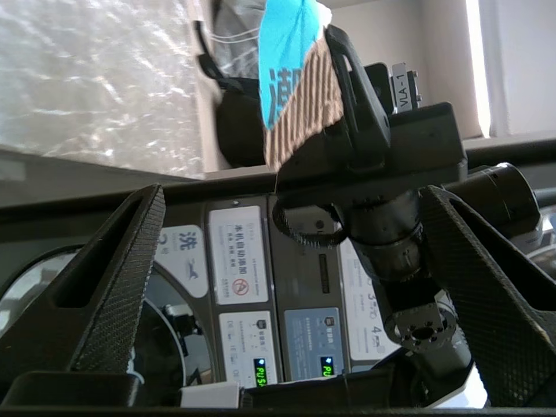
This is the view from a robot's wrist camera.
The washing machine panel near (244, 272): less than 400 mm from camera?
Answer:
No.
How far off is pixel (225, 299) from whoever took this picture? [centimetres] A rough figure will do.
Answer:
Roughly 75 cm.
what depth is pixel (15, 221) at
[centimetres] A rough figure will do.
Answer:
Roughly 85 cm.
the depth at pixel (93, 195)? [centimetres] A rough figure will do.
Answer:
Roughly 79 cm.
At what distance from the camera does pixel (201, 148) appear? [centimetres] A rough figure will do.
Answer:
Roughly 75 cm.
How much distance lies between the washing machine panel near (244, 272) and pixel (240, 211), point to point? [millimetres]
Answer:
Roughly 122 mm.
